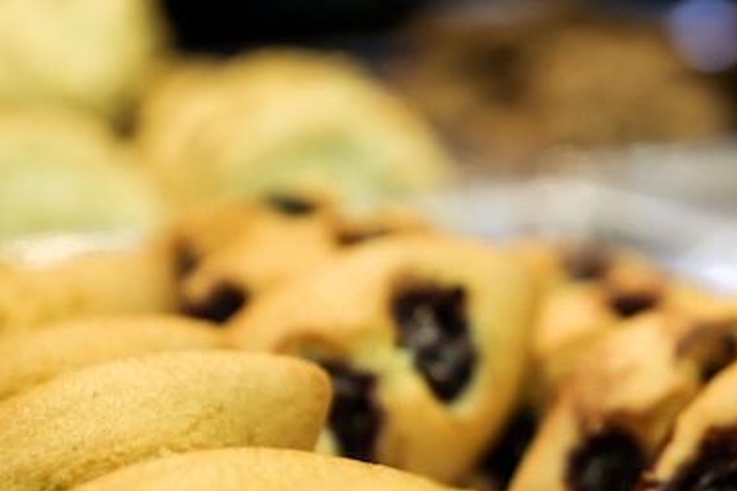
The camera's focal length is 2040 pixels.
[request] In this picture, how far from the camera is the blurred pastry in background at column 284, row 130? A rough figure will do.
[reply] about 64cm
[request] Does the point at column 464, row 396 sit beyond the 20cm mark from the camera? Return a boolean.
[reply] true
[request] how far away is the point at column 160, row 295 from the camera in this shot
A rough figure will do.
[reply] about 48cm
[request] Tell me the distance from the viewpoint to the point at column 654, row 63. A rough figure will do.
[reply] about 78cm
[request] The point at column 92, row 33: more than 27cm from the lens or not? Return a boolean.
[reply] true
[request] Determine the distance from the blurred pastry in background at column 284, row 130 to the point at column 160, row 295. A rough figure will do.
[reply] about 17cm
